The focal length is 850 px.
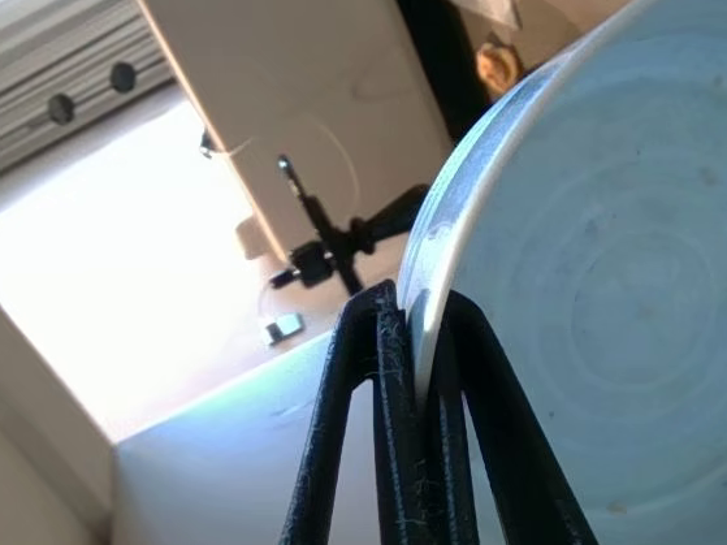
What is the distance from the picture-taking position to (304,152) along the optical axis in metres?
2.110

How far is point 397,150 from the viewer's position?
2188 millimetres

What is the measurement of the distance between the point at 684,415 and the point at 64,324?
242.0cm

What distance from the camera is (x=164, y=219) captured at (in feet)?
9.065

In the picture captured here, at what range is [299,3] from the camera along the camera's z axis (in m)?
2.003

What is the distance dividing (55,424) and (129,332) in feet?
5.100

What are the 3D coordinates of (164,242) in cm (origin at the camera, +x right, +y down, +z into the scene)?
(-62.7, -8.8, 260.9)

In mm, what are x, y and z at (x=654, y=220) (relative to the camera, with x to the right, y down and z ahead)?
(59, -10, 178)

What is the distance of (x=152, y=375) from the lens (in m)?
2.003

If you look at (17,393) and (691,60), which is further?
(17,393)

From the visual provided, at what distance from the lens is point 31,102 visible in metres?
3.900

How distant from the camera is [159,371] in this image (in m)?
2.004

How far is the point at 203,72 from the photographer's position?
197.4cm

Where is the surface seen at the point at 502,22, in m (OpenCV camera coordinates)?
(0.249, -0.455, 1.615)

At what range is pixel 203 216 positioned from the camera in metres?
2.670

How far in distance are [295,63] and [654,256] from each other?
1.933 m

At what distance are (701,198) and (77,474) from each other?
65.1 centimetres

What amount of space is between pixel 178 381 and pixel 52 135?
2.463 meters

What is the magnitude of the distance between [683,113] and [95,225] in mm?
2966
